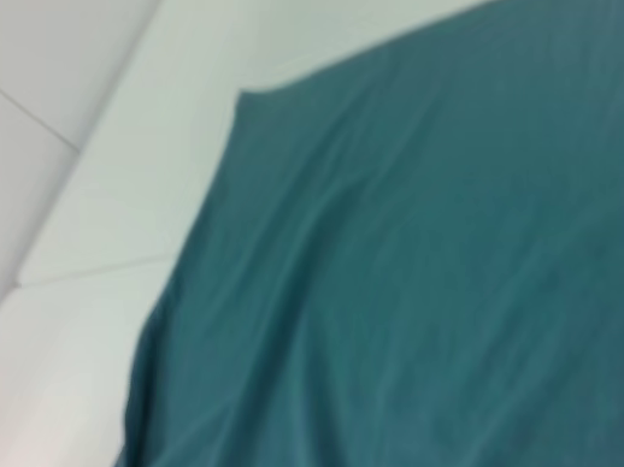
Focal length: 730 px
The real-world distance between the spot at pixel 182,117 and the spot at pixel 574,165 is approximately four hundred ninety-eight millimetres.
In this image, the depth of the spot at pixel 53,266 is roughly eight hundred millimetres.
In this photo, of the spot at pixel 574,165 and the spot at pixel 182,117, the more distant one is the spot at pixel 182,117.
